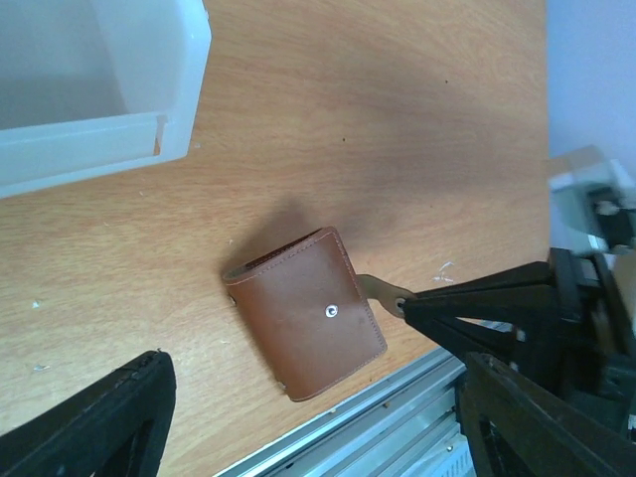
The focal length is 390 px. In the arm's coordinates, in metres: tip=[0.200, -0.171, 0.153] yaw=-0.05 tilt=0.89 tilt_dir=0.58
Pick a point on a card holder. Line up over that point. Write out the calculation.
Card holder: pixel (303, 307)
Going straight down, the gripper lands at: (118, 304)
Gap right in the picture ≈ 0.098 m
Gap up in the picture ≈ -0.008 m
Picture right, in the arm's axes = (cos(yaw), sin(yaw)) = (cos(-0.05), sin(-0.05)) = (0.999, -0.050)
Picture up, in the arm's axes = (-sin(yaw), cos(yaw)) = (0.050, 0.999)
Move = gap right × picture right + gap up × picture up = 0.098 × (0.999, -0.050) + (-0.008) × (0.050, 0.999) = (0.098, -0.013) m
New position = tip + move = (0.200, -0.171) + (0.098, -0.013) = (0.298, -0.184) m
Distance to move = √(0.098² + (-0.013)²) = 0.099 m
Lined up already (within 0.02 m)? 0.099 ≥ 0.02, so no
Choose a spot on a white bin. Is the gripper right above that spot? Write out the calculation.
White bin: pixel (102, 75)
Going straight down, the gripper lands at: (118, 304)
Gap right in the picture ≈ -0.012 m
Gap up in the picture ≈ 0.115 m
Picture right, in the arm's axes = (cos(yaw), sin(yaw)) = (cos(-0.05), sin(-0.05)) = (0.999, -0.050)
Picture up, in the arm's axes = (-sin(yaw), cos(yaw)) = (0.050, 0.999)
Move = gap right × picture right + gap up × picture up = -0.012 × (0.999, -0.050) + 0.115 × (0.050, 0.999) = (-0.006, 0.115) m
New position = tip + move = (0.200, -0.171) + (-0.006, 0.115) = (0.194, -0.056) m
Distance to move = √((-0.006)² + 0.115²) = 0.115 m
Lined up (within 0.02 m)? 0.115 ≥ 0.02, so no
